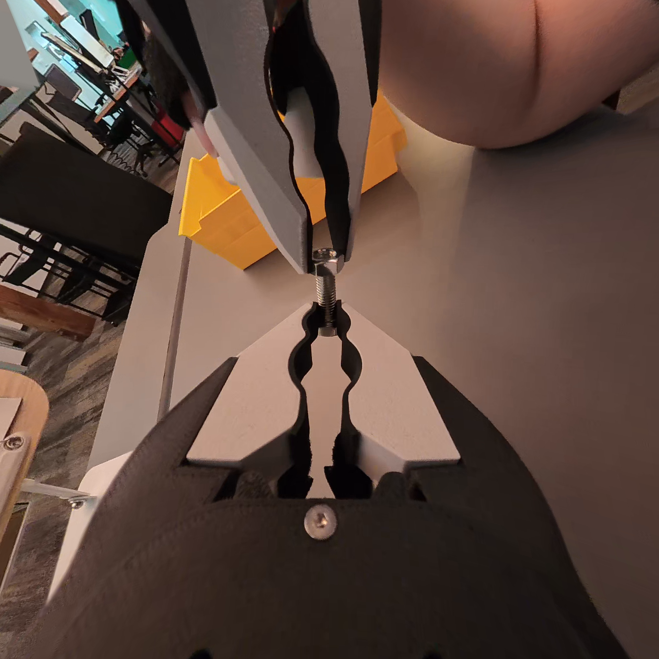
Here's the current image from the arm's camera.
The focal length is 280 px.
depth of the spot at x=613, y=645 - 4 cm
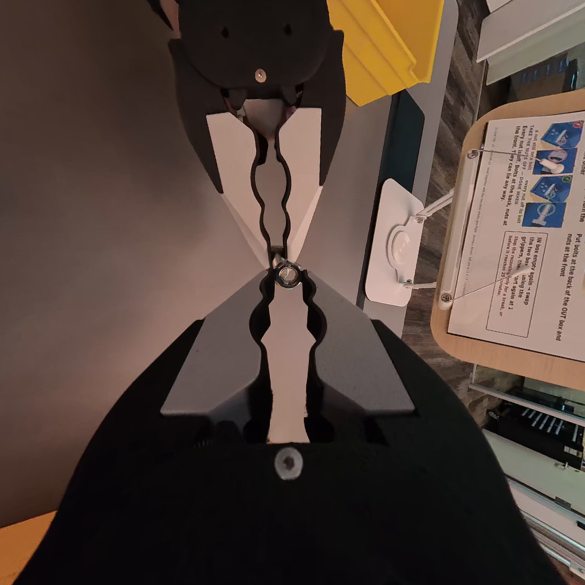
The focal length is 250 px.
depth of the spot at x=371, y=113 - 40 cm
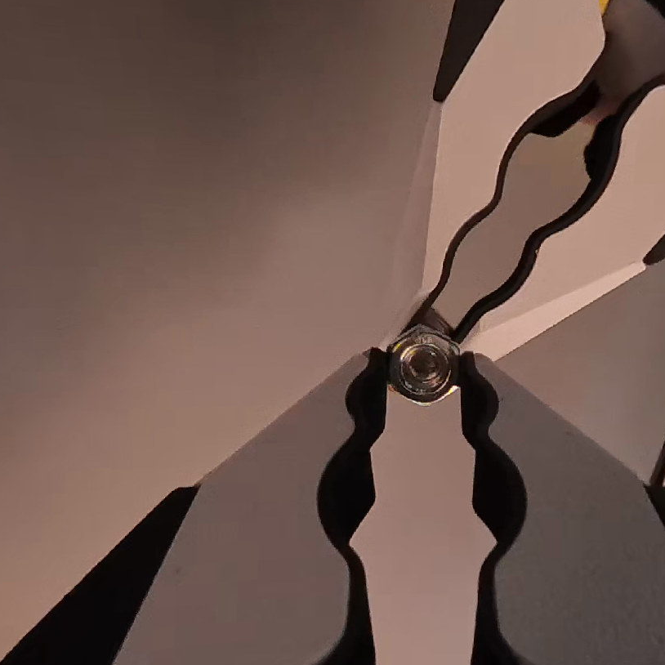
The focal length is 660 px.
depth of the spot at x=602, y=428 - 40 cm
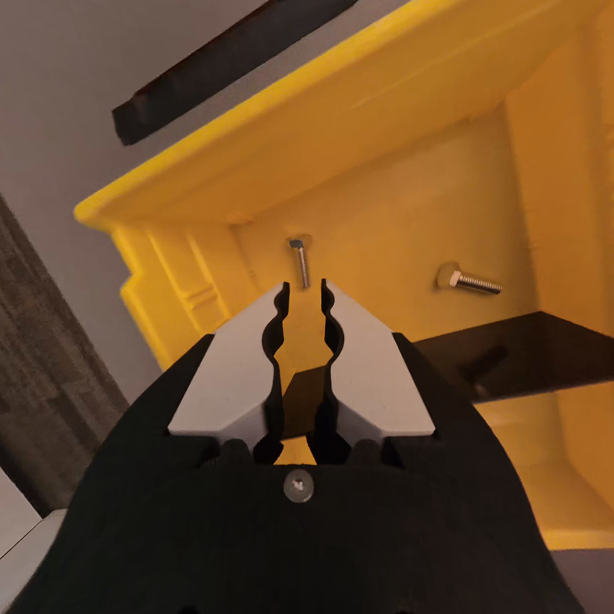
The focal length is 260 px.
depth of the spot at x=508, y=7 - 7 cm
